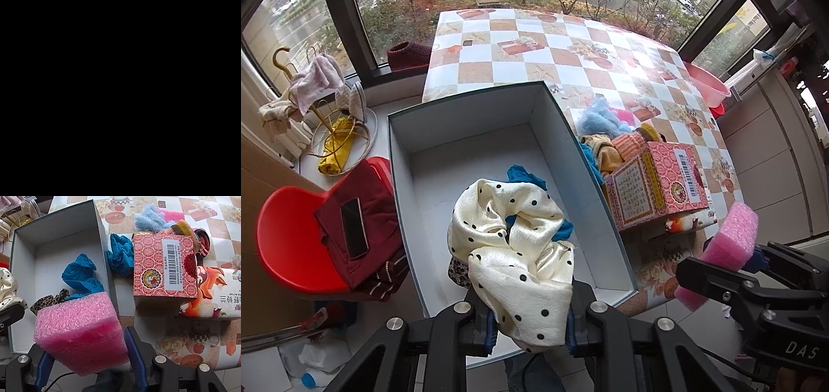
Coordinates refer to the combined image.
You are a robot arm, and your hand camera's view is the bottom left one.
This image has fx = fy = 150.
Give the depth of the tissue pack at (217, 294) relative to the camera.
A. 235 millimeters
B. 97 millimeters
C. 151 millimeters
A. 235 millimeters
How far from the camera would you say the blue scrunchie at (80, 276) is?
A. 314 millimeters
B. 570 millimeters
A. 314 millimeters
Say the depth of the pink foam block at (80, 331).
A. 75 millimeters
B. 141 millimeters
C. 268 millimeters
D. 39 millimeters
A. 75 millimeters
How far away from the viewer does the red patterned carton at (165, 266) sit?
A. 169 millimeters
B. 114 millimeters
A. 169 millimeters
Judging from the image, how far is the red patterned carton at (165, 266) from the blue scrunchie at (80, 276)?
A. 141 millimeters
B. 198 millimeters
B. 198 millimeters
